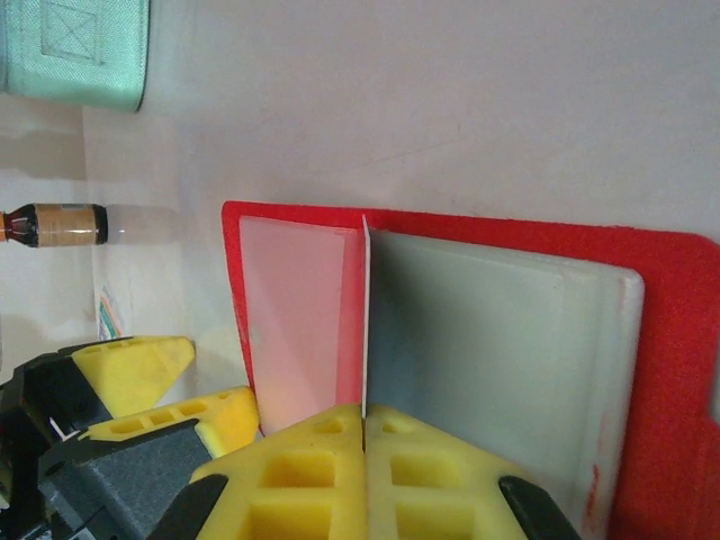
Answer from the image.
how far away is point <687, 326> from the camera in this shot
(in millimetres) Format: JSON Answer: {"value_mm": 75}
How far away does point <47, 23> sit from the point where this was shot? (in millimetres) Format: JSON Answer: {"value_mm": 267}
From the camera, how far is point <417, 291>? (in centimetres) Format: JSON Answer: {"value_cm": 11.6}
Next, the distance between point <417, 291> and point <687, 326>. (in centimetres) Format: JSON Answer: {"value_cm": 5.8}
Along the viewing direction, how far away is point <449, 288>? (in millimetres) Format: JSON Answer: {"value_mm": 109}
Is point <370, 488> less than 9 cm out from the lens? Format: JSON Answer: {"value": true}
